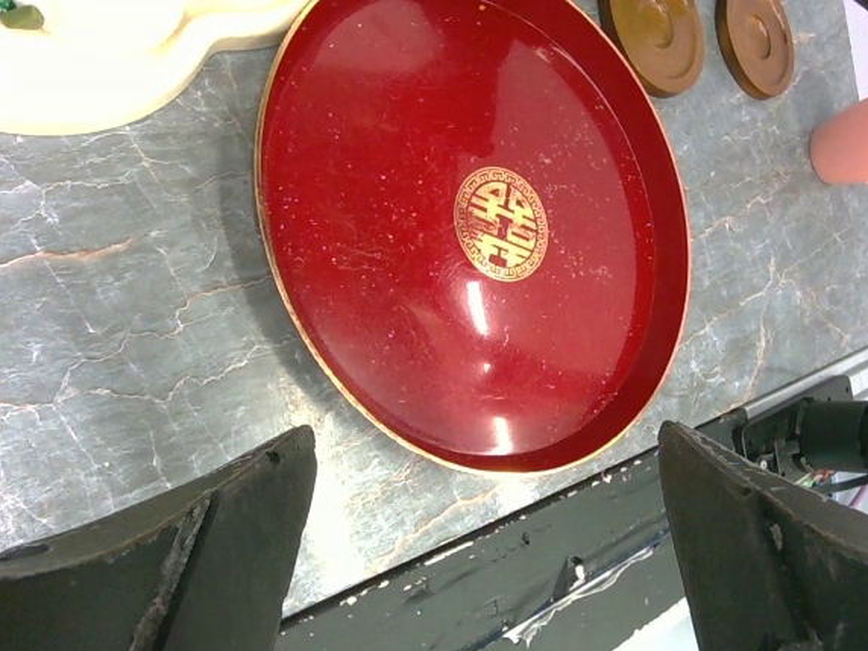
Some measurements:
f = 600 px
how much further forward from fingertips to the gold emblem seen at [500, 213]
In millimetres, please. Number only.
225
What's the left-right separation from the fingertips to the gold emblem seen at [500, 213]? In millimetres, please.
right 7
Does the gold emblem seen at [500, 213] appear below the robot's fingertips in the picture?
no
